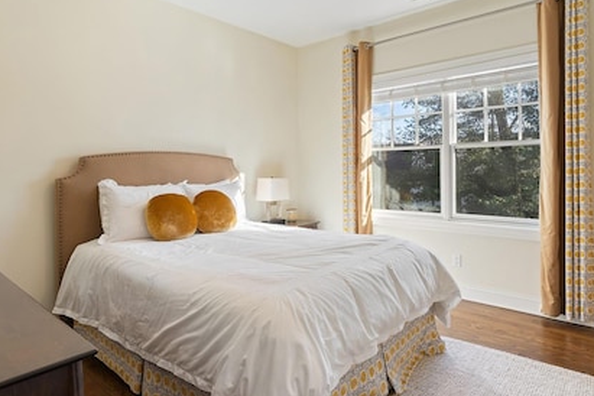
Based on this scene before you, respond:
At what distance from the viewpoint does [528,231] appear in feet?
10.2

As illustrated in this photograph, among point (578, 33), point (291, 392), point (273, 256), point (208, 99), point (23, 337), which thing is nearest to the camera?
point (23, 337)

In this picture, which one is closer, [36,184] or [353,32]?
[36,184]

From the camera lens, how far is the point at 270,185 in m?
3.97

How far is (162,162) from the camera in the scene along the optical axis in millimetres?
3242

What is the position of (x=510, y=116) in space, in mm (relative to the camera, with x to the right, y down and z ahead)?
(1871, -717, 3208)

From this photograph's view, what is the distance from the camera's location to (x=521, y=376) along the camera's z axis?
2.21 metres

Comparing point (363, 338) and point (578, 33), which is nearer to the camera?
point (363, 338)

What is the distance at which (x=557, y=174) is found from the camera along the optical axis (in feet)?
9.18

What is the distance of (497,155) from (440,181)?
0.58 m

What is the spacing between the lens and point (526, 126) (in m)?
3.13

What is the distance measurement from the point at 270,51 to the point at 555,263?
136 inches

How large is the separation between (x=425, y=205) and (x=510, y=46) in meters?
1.63

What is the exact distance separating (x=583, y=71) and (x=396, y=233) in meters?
2.10

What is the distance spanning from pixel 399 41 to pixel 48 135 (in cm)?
317

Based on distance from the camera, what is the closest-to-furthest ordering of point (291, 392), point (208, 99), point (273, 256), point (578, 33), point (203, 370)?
point (291, 392), point (203, 370), point (273, 256), point (578, 33), point (208, 99)

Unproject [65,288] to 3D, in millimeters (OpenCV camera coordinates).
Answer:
(-1502, 580, 2578)

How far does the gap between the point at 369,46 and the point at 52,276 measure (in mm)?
3462

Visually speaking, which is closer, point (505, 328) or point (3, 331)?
point (3, 331)

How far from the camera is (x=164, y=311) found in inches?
71.9

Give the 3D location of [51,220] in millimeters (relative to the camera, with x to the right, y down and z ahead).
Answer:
(-1746, 150, 2790)

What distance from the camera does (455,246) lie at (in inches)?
139

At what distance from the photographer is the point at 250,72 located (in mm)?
4091
